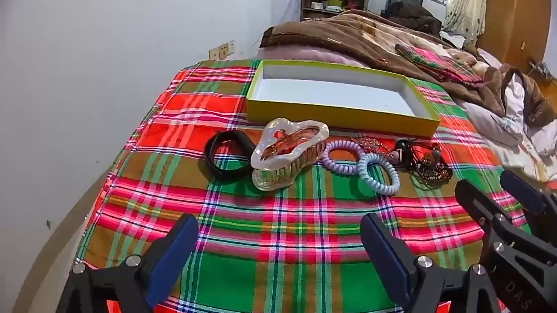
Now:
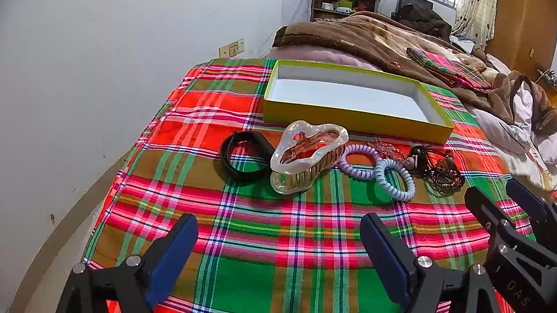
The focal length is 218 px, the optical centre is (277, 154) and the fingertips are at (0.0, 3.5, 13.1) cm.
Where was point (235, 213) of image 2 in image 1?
[218, 211]
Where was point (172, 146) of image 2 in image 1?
[159, 147]
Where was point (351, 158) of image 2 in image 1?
[334, 154]
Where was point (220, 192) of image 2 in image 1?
[204, 190]
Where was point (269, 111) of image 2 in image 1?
[253, 110]
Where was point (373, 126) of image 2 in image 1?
[358, 121]
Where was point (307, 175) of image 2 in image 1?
[287, 172]
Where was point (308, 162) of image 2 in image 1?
[287, 158]
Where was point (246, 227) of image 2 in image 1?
[229, 224]
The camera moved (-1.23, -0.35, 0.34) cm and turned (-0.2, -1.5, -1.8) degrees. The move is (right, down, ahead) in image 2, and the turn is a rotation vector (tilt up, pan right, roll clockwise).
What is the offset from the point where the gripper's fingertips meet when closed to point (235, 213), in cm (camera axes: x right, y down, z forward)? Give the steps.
Same point in image 1: (218, 211)
Lens distortion: small
Corrected for the turn = (218, 211) rotated by (0.2, 1.5, 1.8) degrees = (222, 208)
Parallax in x = 222 − 235 = -13 px
Pixels from centre = 222 − 277 = -55 px
Depth = (focal length × move right − pixels from centre × move ahead) ÷ parallax = (218 × (-1.23) − (-55) × 0.34) ÷ (-13) = (-268.14 − (-18.7)) ÷ (-13) = -249.44 ÷ (-13) = 19.2 cm
Right of the camera ≈ -3.9 cm
Down from the camera ≈ 5.4 cm
Offset = (right, down, depth) − fingertips = (-3.9, 5.4, 19.2) − (0.0, 3.5, 13.1) = (-3.9, 1.9, 6.1) cm
Between the fingers? no
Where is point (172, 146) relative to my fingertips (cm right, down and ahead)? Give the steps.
Same point in image 1: (159, 147)
Lens distortion: too large to triangulate
Estimated depth ≈ 24.0 cm
Right of the camera ≈ -12.6 cm
Down from the camera ≈ -1.1 cm
Offset = (right, down, depth) − fingertips = (-12.6, -1.1, 24.0) − (0.0, 3.5, 13.1) = (-12.6, -4.6, 10.9) cm
Between the fingers? no
